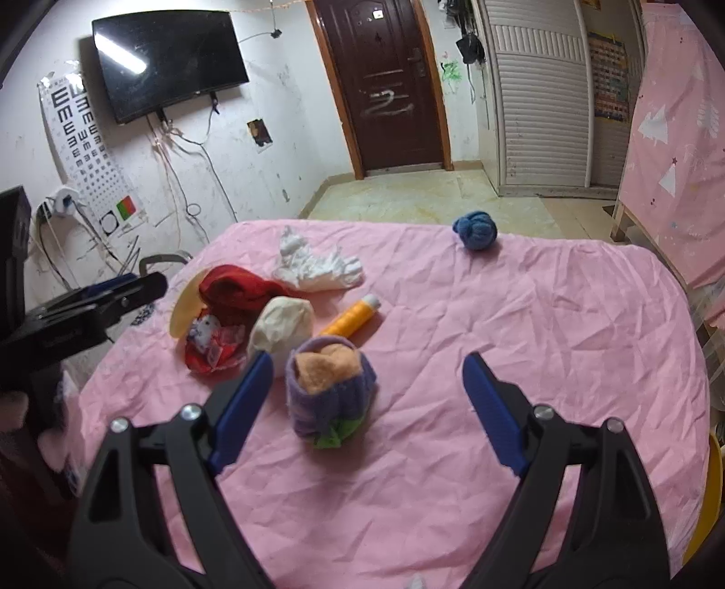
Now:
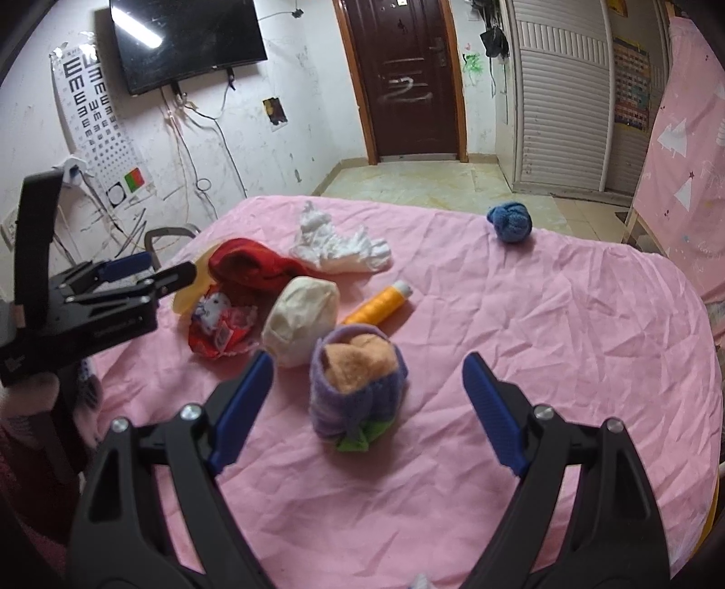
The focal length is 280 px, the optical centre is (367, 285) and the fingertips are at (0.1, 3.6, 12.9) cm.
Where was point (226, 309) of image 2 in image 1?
[216, 329]
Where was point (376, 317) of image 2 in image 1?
[347, 329]
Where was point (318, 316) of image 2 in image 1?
[294, 330]
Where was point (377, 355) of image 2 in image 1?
[341, 361]
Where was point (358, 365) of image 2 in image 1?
[322, 369]
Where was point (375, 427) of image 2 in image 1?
[346, 426]
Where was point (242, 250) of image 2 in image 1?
[227, 276]
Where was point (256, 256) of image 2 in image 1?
[240, 281]
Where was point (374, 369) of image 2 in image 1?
[338, 373]
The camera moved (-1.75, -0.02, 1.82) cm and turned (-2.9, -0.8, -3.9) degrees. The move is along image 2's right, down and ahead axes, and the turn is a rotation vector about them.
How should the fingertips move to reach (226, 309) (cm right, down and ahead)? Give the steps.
Same point in image 1: (216, 329)
Lens distortion: too large to triangulate
Depth by eye ≈ 17.6 cm
Right of the camera ≈ -9.8 cm
Down from the camera ≈ 1.6 cm
From the fingertips = (right, down, depth) − fingertips = (-9.8, 1.6, 17.6) − (0.1, 3.6, 12.9) = (-9.9, -2.0, 4.7) cm
Is that point where the fingertips would close? no
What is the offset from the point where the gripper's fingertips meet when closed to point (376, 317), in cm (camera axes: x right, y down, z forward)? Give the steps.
Same point in image 1: (347, 329)
Lens distortion: small
Without the rotation = (347, 329) rotated by (2.9, 0.8, 3.9) degrees = (349, 313)
Shift in x = 349 − 376 = -27 px
Pixels from centre = 349 − 367 = -18 px
Depth = (focal length × move right − pixels from centre × move ahead) ÷ shift = (280 × (-1.75) − (-18) × 1.82) ÷ (-27) = (-490 − (-32.76)) ÷ (-27) = -457.24 ÷ (-27) = 16.9 cm
Right of the camera = (x − centre x) × depth ÷ focal length = (376 − 367) × 16.9 ÷ 280 = 0.5 cm
Down from the camera = (y − centre y) × depth ÷ focal length = (317 − 285) × 16.9 ÷ 280 = 1.9 cm
From the fingertips = (right, down, depth) − fingertips = (0.5, 1.9, 16.9) − (0.1, 3.6, 12.9) = (0.4, -1.7, 4.0) cm
Is that point where the fingertips would close? no
